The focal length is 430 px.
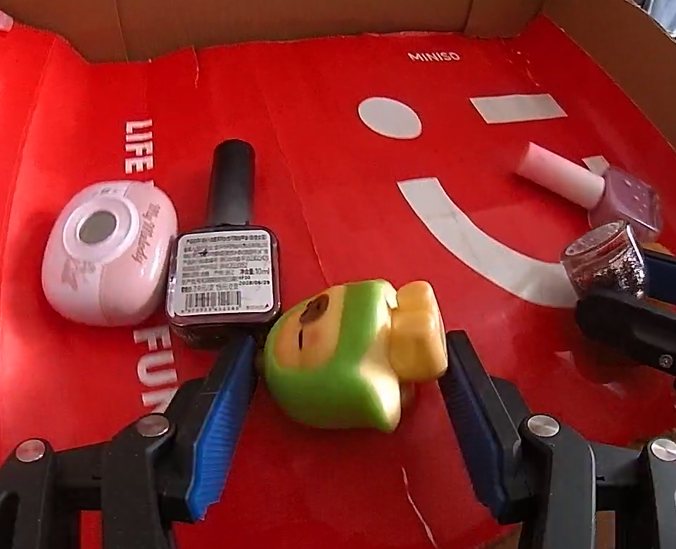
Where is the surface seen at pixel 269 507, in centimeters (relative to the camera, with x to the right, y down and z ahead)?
(-2.0, 6.7, 11.1)

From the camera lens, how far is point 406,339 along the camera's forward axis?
0.318 feet

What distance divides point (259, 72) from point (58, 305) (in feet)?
0.50

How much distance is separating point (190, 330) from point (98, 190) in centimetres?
5.9

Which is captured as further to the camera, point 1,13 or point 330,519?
point 1,13

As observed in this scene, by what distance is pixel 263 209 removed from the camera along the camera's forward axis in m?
0.16

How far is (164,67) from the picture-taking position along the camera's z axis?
0.657 ft

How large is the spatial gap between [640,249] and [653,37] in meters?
0.14

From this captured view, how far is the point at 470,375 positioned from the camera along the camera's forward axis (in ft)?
0.32

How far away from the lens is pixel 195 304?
119 millimetres

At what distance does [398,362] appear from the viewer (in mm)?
97

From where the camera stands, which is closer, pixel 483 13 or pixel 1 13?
pixel 1 13

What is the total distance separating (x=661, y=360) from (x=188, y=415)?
13.2cm

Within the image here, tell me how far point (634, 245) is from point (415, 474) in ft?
0.35

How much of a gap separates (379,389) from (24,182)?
14.9cm

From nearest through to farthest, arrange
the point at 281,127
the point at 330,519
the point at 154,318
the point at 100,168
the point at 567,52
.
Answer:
the point at 330,519
the point at 154,318
the point at 100,168
the point at 281,127
the point at 567,52

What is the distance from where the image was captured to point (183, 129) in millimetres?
180

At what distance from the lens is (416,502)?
0.374 feet

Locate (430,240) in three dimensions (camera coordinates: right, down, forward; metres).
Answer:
(0.036, -0.013, 0.164)

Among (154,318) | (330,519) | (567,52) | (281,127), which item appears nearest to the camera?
(330,519)

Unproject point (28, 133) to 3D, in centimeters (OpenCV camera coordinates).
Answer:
(-13.0, -5.5, 14.1)

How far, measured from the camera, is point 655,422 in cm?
12.8

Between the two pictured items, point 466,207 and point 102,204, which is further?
point 466,207
